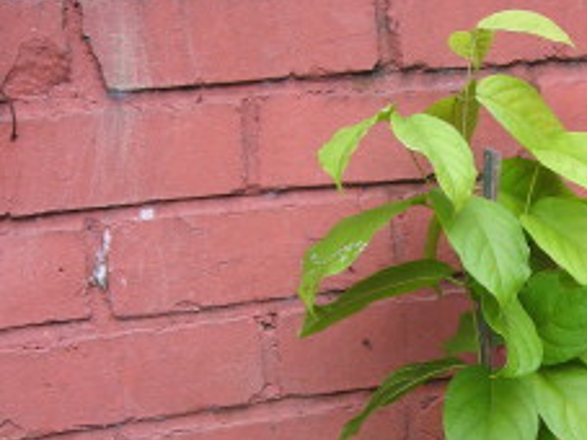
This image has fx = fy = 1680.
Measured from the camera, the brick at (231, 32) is 4.2 feet away.
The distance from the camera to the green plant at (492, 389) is 3.8 feet.
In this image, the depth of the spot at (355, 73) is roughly 4.3 feet.
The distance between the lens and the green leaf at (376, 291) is 4.0 feet.
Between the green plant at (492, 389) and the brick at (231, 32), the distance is 1.1 feet.
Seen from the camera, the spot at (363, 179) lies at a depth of 4.3 feet.
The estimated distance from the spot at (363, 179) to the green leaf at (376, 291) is 0.5 feet.
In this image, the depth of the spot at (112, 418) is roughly 4.3 feet.
